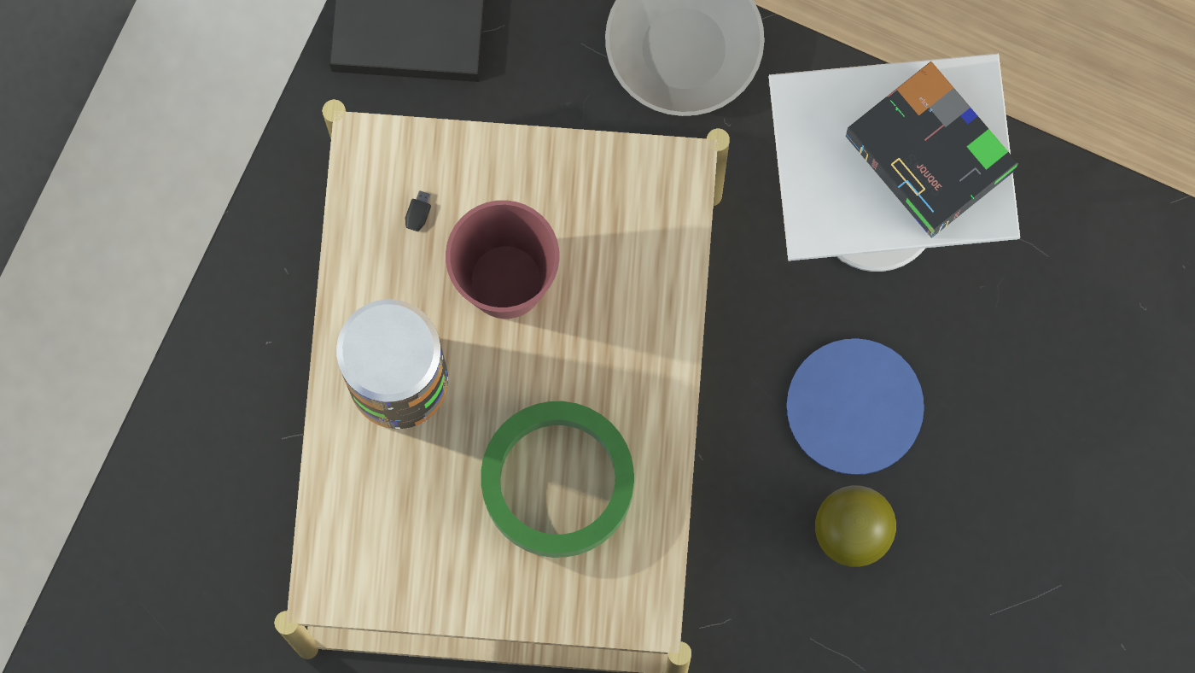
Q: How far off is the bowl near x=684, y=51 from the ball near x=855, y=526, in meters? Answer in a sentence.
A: In the real scene, the ball near x=855, y=526 and the bowl near x=684, y=51 are separated by 0.37 m, point to point.
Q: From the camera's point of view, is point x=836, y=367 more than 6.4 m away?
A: No.
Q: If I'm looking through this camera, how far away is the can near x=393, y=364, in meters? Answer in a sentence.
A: The camera is separated from the can near x=393, y=364 by 2.38 m.
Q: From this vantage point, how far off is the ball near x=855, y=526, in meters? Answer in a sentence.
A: Looking through the camera, the ball near x=855, y=526 is about 2.60 m away.
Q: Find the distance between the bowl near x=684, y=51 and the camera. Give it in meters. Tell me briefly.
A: The camera depth at the bowl near x=684, y=51 is 2.72 m.
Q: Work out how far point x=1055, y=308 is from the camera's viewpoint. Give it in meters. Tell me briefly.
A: Point x=1055, y=308 lies at roughly 2.69 m from the camera.
